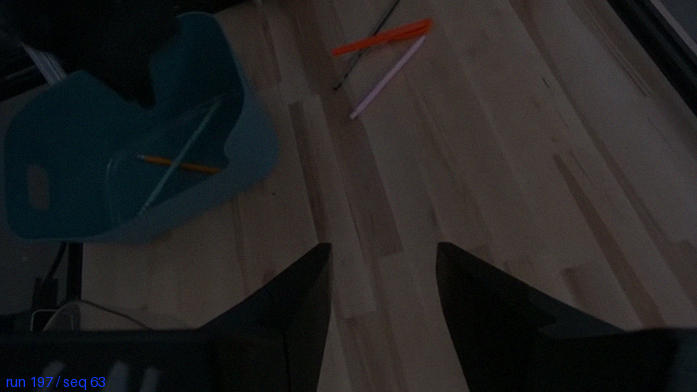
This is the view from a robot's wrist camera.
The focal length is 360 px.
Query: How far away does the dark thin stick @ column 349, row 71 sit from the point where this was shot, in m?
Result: 0.46 meters
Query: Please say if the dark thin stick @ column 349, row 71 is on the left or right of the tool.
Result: left
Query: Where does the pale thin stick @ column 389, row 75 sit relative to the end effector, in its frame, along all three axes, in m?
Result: 0.03 meters to the right, 0.04 meters up, 0.38 meters forward
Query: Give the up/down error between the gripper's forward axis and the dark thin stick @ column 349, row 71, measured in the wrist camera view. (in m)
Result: 0.05 meters up
